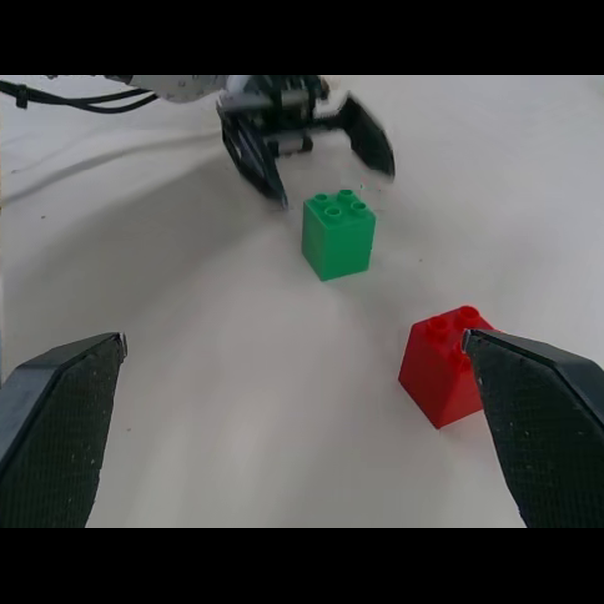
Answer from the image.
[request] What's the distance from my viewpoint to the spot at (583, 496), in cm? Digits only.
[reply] 6.8
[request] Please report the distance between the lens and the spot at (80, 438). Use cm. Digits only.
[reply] 7.7
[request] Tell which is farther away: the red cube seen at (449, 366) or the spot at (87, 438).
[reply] red cube seen at (449, 366)
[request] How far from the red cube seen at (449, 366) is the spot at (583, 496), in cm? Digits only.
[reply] 12.6
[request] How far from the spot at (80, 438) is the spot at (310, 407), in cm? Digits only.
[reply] 15.0
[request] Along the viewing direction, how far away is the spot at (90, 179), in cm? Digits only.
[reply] 36.5
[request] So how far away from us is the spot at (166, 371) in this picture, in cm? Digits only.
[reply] 23.1
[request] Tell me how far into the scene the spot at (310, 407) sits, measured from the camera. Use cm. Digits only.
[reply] 21.9
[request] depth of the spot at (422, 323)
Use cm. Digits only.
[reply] 20.9
